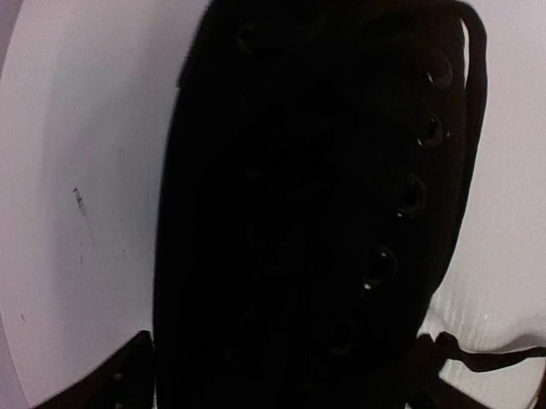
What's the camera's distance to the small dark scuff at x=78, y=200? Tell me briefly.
Somewhere near 12.1 cm.
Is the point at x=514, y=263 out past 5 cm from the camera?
yes
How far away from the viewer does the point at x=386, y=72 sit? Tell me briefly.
Around 8.6 cm.
